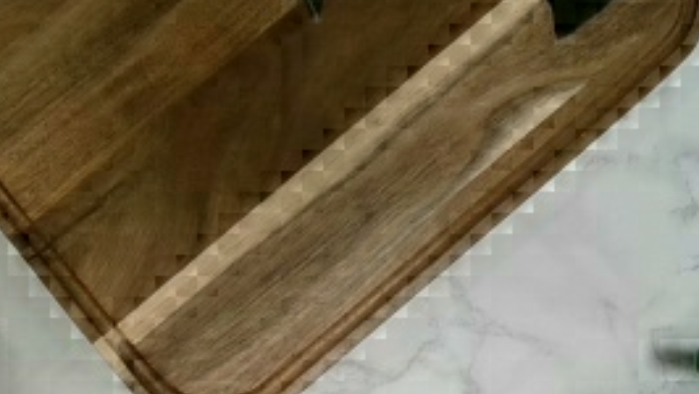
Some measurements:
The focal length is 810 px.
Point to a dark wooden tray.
(240, 158)

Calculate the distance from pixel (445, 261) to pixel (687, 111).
0.166 m.

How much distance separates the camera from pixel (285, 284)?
0.431 m.

